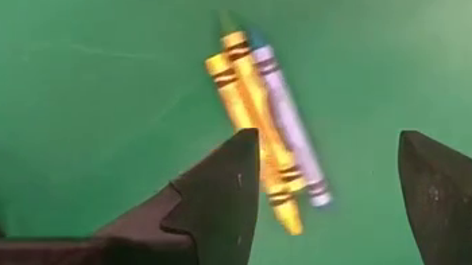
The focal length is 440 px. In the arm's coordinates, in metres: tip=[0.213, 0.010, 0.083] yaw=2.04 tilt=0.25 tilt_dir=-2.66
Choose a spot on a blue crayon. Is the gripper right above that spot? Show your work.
Blue crayon: at (282, 104)
Going straight down, the gripper lands at: (314, 94)
Error right in the image ≈ -0.015 m
Error up in the image ≈ -0.003 m
Image right, in the arm's axes = (cos(yaw), sin(yaw)) = (cos(2.04), sin(2.04)) = (-0.452, 0.892)
Image up, in the arm's axes = (-sin(yaw), cos(yaw)) = (-0.892, -0.452)
Move = error right × image right + error up × image up = -0.015 × (-0.452, 0.892) + (-0.003) × (-0.892, -0.452) = (0.009, -0.012) m
Target = tip + move = (0.213, 0.010) + (0.009, -0.012) = (0.222, -0.002) m
Length of the move = √(0.009² + (-0.012)²) = 0.015 m
Lined up (within 0.02 m)? 0.015 < 0.02, so yes
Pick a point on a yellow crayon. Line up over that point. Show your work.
Yellow crayon: at (220, 69)
Going straight down, the gripper lands at: (314, 94)
Error right in the image ≈ -0.042 m
Error up in the image ≈ 0.012 m
Image right, in the arm's axes = (cos(yaw), sin(yaw)) = (cos(2.04), sin(2.04)) = (-0.452, 0.892)
Image up, in the arm's axes = (-sin(yaw), cos(yaw)) = (-0.892, -0.452)
Move = error right × image right + error up × image up = -0.042 × (-0.452, 0.892) + 0.012 × (-0.892, -0.452) = (0.008, -0.043) m
Target = tip + move = (0.213, 0.010) + (0.008, -0.043) = (0.221, -0.033) m
Length of the move = √(0.008² + (-0.043)²) = 0.044 m
Lined up already (within 0.02 m)? 0.044 ≥ 0.02, so no
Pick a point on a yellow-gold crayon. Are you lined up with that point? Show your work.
Yellow-gold crayon: at (238, 49)
Going straight down, the gripper lands at: (314, 94)
Error right in the image ≈ -0.034 m
Error up in the image ≈ 0.022 m
Image right, in the arm's axes = (cos(yaw), sin(yaw)) = (cos(2.04), sin(2.04)) = (-0.452, 0.892)
Image up, in the arm's axes = (-sin(yaw), cos(yaw)) = (-0.892, -0.452)
Move = error right × image right + error up × image up = -0.034 × (-0.452, 0.892) + 0.022 × (-0.892, -0.452) = (-0.004, -0.040) m
Target = tip + move = (0.213, 0.010) + (-0.004, -0.040) = (0.209, -0.030) m
Length of the move = √((-0.004)² + (-0.040)²) = 0.040 m
Lined up (within 0.02 m)? 0.040 ≥ 0.02, so no
